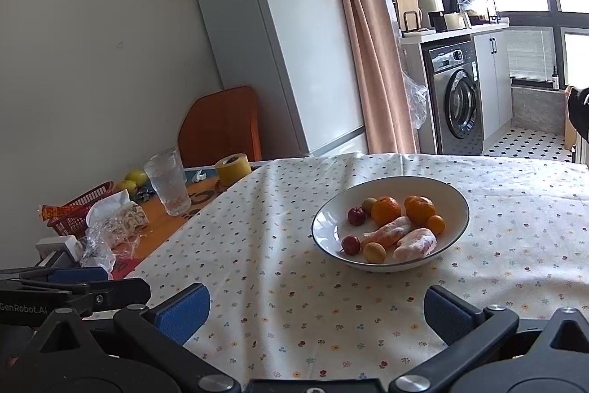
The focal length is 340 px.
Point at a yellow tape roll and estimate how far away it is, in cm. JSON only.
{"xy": [231, 168], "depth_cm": 75.4}
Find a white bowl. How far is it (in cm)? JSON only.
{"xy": [331, 227], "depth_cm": 46.9}
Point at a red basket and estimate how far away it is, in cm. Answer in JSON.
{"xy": [72, 224], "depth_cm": 69.5}
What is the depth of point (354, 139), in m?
1.420
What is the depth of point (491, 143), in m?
2.255
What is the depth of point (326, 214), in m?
0.480
